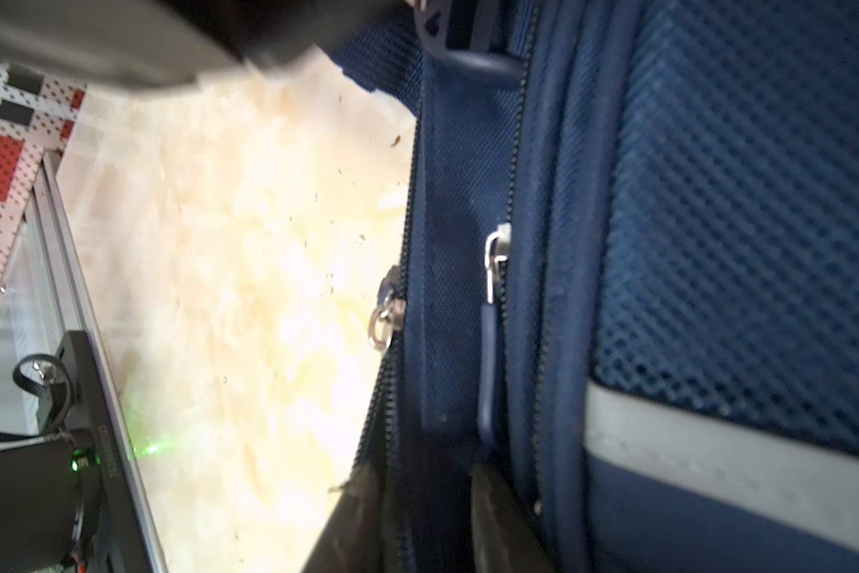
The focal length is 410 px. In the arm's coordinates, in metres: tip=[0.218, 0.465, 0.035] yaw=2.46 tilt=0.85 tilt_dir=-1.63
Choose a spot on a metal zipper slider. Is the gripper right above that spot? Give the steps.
Metal zipper slider: pixel (495, 246)
Going straight down, the gripper lands at: (472, 475)
Offset right in the image: about 0.021 m
Offset up in the image: about 0.055 m
Image right, in the arm's axes = (cos(yaw), sin(yaw)) = (cos(2.46), sin(2.46)) = (-0.777, 0.630)
Image up, in the arm's axes = (-sin(yaw), cos(yaw)) = (-0.630, -0.777)
Move = offset right * image right + offset up * image up = 0.021 * (-0.777, 0.630) + 0.055 * (-0.630, -0.777) = (-0.051, -0.030) m
Goal = tip + move = (0.218, 0.465) + (-0.051, -0.030) = (0.167, 0.435) m
Length of the move = sqrt((-0.051)^2 + (-0.030)^2) = 0.059 m
Lined up (within 0.02 m)? 0.059 >= 0.02, so no
